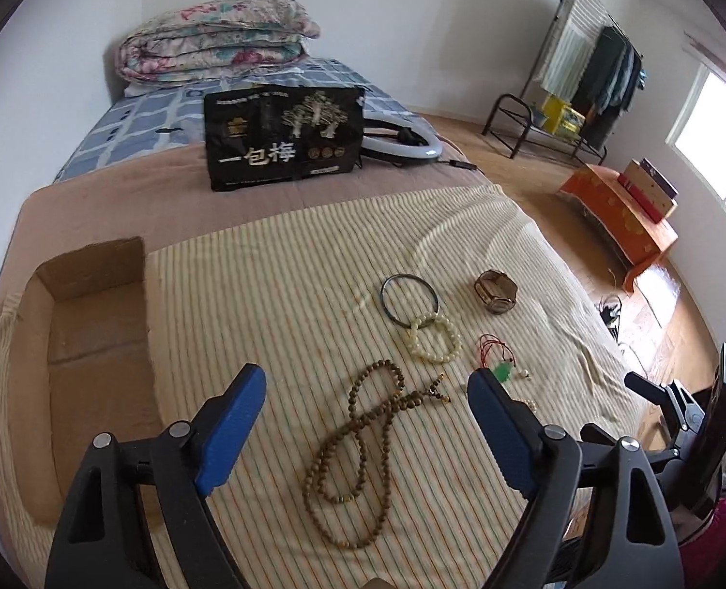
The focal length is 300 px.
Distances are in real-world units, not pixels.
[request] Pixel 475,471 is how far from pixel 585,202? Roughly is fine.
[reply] 172 centimeters
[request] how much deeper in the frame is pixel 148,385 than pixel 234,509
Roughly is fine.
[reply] 3 centimeters
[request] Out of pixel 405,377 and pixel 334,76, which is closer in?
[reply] pixel 405,377
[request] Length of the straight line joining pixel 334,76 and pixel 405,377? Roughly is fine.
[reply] 117 centimeters
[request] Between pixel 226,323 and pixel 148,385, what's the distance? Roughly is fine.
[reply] 10 centimeters
